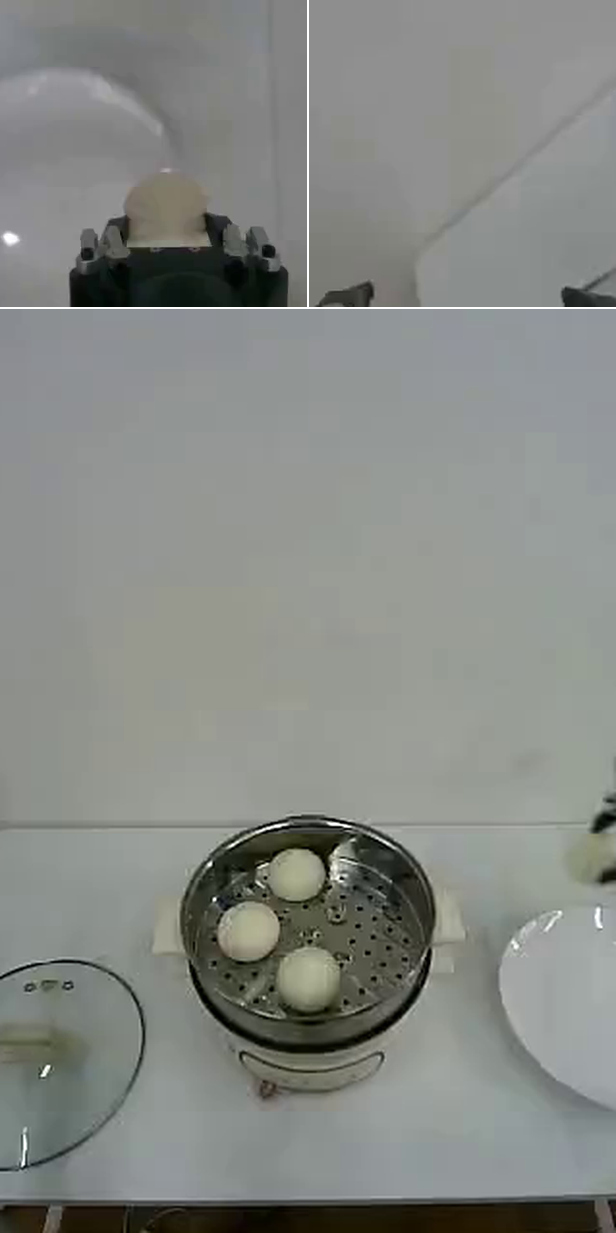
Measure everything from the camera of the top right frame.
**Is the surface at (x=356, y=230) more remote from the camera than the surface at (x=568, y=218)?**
yep

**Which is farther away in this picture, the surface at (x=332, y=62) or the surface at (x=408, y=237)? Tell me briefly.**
I'd go with the surface at (x=408, y=237).

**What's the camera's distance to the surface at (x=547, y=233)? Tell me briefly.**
Depth: 0.550m.

